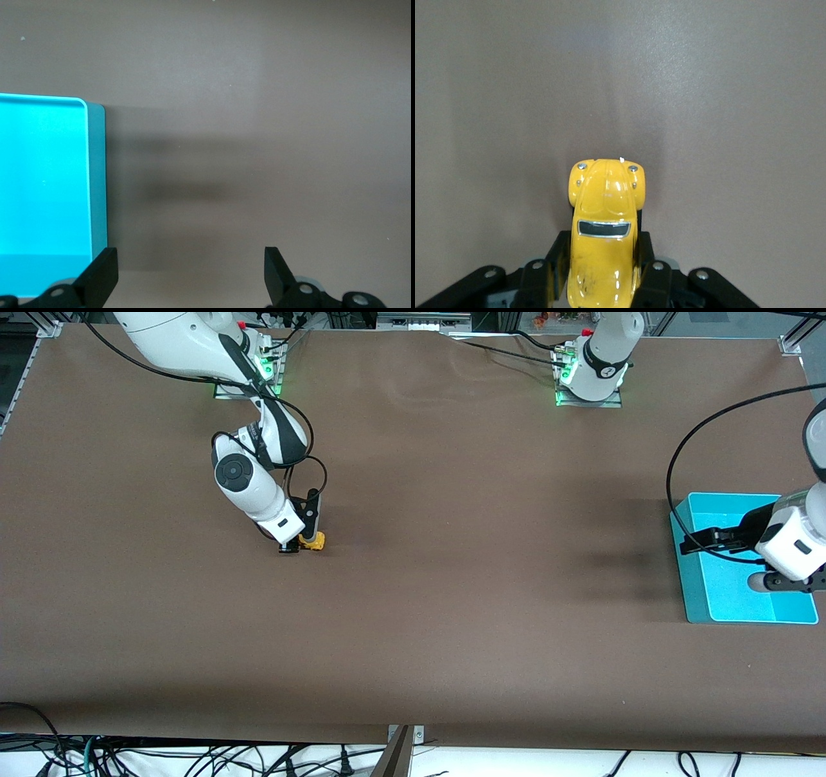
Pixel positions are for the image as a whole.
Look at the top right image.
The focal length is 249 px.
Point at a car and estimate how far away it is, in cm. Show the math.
Location: (603, 231)
Opposite edges: (572, 232), (637, 233)
Apparent span = √((637 - 572)² + (233 - 232)²) = 65 px
Actual span ≈ 3.6 cm
Depth = focal length · actual span / apparent span = 249 · 3.6 / 65 = 13.8 cm
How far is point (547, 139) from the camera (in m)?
0.16
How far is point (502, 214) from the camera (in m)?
0.16
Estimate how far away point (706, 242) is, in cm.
16.7
